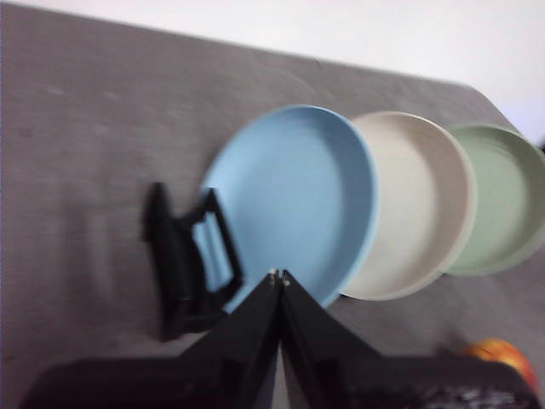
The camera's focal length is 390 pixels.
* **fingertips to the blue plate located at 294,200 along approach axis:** 232 millimeters
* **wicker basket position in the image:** Can't see any wicker basket
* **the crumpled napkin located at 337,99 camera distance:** Crumpled napkin not visible
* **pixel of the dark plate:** Not in view
